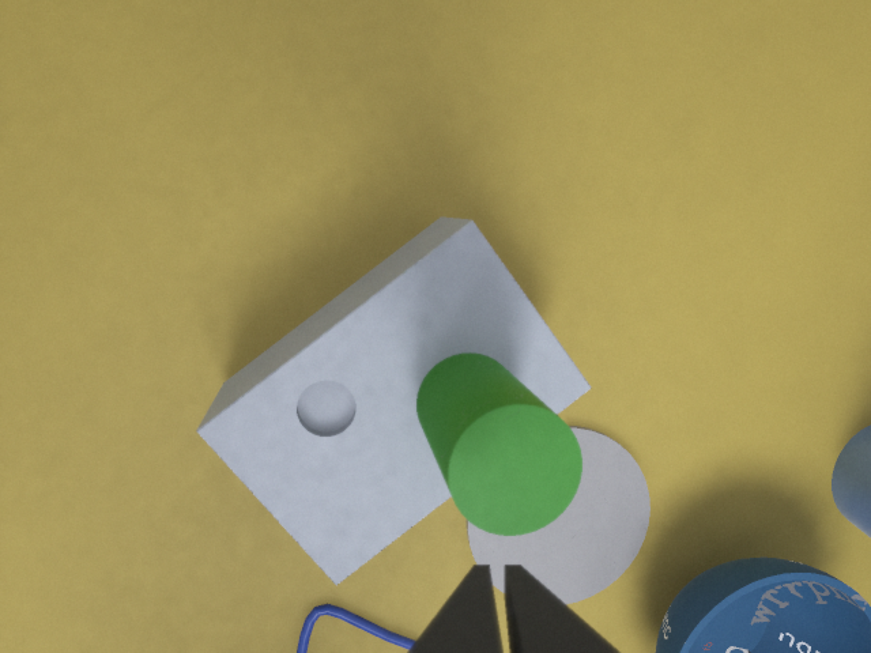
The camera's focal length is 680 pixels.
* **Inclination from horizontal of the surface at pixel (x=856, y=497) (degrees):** 83°
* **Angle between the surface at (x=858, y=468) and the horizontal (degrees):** 83°
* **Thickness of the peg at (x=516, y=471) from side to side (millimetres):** 36 mm
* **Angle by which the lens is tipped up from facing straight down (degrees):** 13°
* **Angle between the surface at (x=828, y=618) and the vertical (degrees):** 27°
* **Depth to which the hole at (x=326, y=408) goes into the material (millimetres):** 5 mm
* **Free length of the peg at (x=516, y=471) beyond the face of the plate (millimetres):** 64 mm
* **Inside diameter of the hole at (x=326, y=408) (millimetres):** 20 mm
